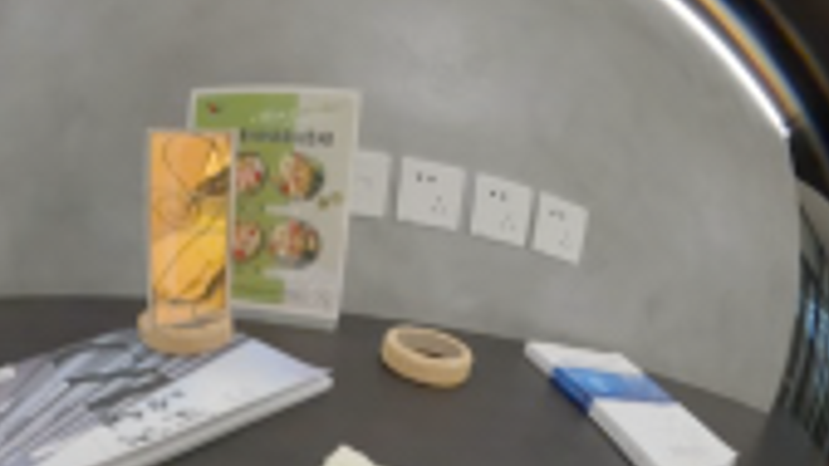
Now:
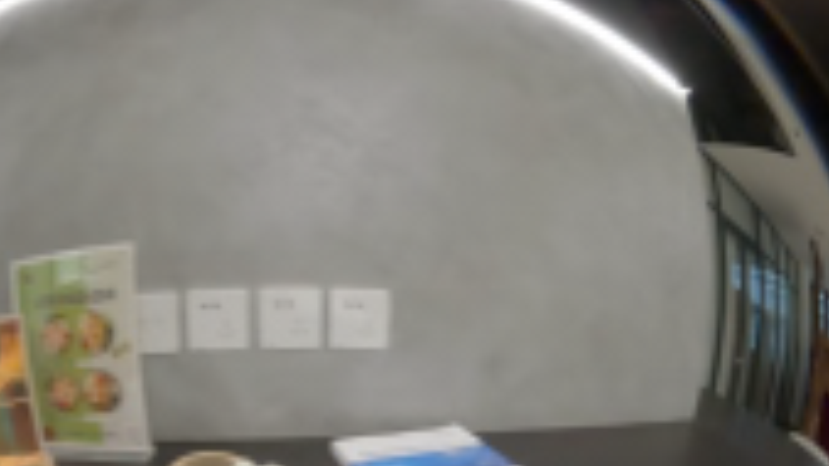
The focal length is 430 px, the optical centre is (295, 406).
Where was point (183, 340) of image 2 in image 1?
[391, 207]
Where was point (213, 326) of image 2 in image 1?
[425, 199]
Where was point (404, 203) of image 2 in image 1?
[605, 137]
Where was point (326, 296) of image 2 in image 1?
[535, 198]
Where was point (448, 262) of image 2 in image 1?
[633, 202]
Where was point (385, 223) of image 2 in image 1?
[589, 149]
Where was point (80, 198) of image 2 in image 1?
[285, 42]
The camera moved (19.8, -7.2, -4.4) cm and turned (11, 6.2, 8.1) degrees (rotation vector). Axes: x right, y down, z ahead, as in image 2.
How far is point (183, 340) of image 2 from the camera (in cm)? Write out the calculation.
Match in image 1: (391, 207)
Lens distortion: too large to triangulate
Estimated depth ≈ 60.8 cm
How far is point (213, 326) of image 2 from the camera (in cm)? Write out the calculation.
Match in image 1: (425, 199)
Lens distortion: too large to triangulate
Estimated depth ≈ 60.4 cm
